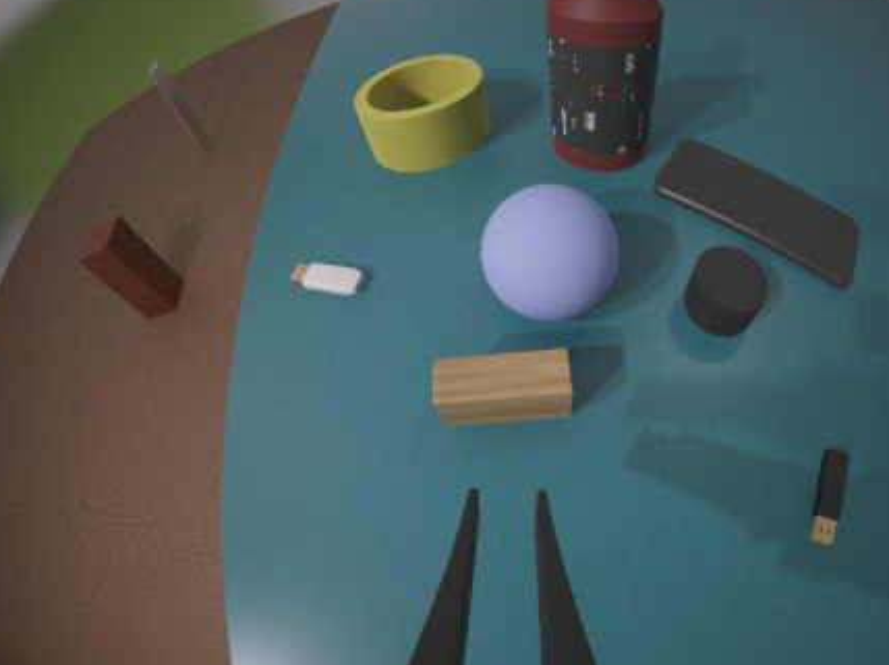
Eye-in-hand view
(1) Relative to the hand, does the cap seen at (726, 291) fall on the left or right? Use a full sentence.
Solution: To bring the tool in line with the cap seen at (726, 291), nudge it right.
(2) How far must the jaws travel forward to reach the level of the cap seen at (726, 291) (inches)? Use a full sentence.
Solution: Counting only the direction the gripper points, the cap seen at (726, 291) is ahead of the jaw tips by 3.7 in.
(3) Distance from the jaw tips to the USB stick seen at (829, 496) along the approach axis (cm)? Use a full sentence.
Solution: Along the gripper's pointing direction, the USB stick seen at (829, 496) lies ahead of the fingertips by 3.1 cm.
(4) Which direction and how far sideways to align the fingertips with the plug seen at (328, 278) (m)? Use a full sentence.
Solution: For the fingers to line up with the plug seen at (328, 278), the hand should shift 0.110 m left.
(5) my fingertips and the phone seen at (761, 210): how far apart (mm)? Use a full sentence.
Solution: The distance separating the phone seen at (761, 210) from the fingertips is 245 mm.
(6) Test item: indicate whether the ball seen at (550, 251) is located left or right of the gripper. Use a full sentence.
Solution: In this image, the ball seen at (550, 251) sits on the gripper's right.
